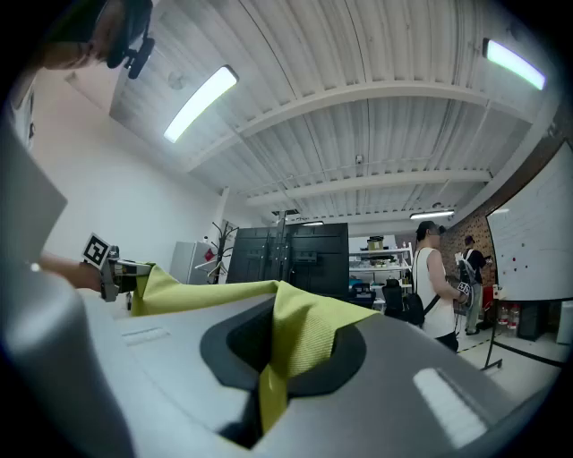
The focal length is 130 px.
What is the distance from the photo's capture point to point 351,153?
1689 millimetres

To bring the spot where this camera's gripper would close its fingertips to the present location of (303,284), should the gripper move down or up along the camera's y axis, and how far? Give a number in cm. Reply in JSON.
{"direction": "down", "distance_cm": 39.1}

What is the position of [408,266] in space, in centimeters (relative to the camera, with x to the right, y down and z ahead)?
(269.3, 85.9, 233.0)

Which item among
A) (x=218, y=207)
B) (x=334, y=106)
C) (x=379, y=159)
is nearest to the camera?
(x=334, y=106)

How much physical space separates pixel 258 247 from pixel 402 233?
12.732ft

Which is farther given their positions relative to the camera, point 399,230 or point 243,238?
point 399,230

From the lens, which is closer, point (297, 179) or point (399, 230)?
point (297, 179)

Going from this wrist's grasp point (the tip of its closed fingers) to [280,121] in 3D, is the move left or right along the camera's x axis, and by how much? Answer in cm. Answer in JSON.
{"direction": "left", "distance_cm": 6.0}

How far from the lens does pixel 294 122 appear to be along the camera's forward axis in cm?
140.1

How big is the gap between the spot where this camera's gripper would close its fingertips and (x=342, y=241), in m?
1.015

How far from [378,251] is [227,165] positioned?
3663 mm

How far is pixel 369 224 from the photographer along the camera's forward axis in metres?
3.415

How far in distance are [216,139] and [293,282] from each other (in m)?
2.140

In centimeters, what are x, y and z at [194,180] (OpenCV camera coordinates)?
(-184.3, -94.4, 231.0)

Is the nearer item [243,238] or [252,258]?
[252,258]

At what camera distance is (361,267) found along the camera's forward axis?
3.022 m

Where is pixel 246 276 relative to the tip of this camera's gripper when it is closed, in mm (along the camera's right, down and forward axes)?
(-382, 424, 1121)

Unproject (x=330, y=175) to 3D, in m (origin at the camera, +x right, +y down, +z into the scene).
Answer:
(0.765, -0.904, 2.212)

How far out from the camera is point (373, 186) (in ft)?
6.590

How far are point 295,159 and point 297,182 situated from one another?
1.878ft

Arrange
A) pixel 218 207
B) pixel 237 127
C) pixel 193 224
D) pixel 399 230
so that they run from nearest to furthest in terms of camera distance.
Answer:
pixel 237 127 < pixel 193 224 < pixel 218 207 < pixel 399 230

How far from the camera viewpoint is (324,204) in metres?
3.119

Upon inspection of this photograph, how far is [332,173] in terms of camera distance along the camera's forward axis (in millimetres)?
2173

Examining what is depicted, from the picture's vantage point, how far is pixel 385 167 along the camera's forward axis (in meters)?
1.788

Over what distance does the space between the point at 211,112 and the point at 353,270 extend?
393.8 centimetres

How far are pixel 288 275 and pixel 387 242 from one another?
11.775 ft

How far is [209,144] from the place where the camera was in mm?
1723
